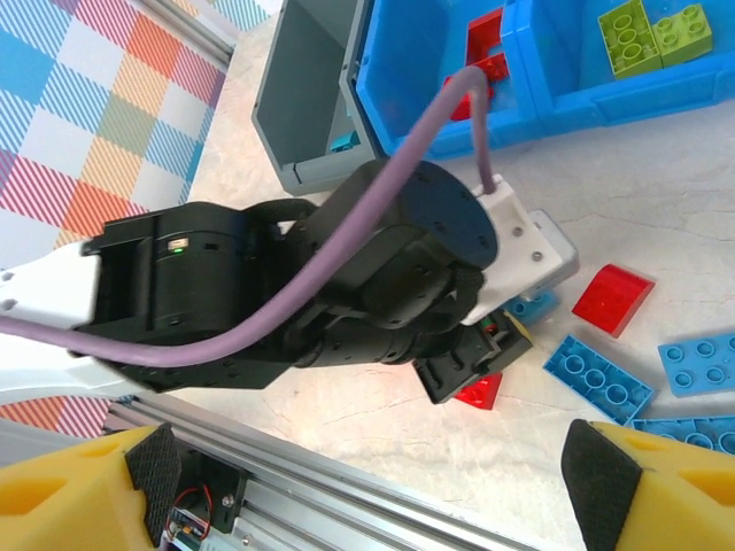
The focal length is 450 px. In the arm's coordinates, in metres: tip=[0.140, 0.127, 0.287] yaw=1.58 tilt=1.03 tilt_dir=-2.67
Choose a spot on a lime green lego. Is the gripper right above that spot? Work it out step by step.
Lime green lego: pixel (682, 35)
Spot straight below the gripper: (623, 462)
Error right in the picture: about 0.108 m
Error up in the picture: about 0.291 m
Picture right, in the arm's axes = (cos(yaw), sin(yaw)) = (cos(1.58), sin(1.58)) = (-0.009, 1.000)
Picture up, in the arm's axes = (-sin(yaw), cos(yaw)) = (-1.000, -0.009)
Move = error right * picture right + error up * picture up = 0.108 * (-0.009, 1.000) + 0.291 * (-1.000, -0.009) = (-0.292, 0.105) m
Target = tip + move = (0.140, 0.127) + (-0.292, 0.105) = (-0.152, 0.232) m
Length of the move = sqrt((-0.292)^2 + 0.105^2) = 0.310 m
Lined up (within 0.02 m)? 0.310 >= 0.02, so no
